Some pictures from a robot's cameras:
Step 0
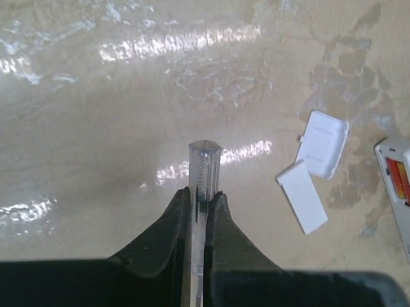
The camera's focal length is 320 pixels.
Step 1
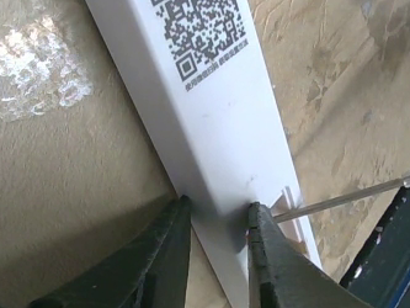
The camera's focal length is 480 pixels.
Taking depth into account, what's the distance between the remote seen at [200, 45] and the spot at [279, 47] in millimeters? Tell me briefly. Estimated: 63 mm.
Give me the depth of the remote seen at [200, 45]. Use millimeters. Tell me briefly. 118 mm.
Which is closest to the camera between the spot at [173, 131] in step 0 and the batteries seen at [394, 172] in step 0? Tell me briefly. The spot at [173, 131] in step 0, I think.
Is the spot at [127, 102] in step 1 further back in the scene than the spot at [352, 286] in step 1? No.
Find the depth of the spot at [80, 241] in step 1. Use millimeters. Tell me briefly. 133 mm or so.
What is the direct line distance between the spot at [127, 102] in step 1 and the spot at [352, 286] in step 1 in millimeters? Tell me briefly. 181 mm
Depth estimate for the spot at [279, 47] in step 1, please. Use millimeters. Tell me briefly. 173 mm, roughly.
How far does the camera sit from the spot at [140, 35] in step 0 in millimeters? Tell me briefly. Approximately 193 mm.
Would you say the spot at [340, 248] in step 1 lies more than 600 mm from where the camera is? No.
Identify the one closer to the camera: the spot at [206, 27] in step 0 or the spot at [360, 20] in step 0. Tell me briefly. The spot at [206, 27] in step 0, it seems.
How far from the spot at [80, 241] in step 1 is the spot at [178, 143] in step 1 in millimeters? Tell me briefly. Close to 38 mm.
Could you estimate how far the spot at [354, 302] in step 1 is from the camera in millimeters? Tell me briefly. Approximately 76 mm.
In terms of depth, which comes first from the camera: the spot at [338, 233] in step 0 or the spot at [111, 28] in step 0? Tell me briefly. Closer: the spot at [111, 28] in step 0
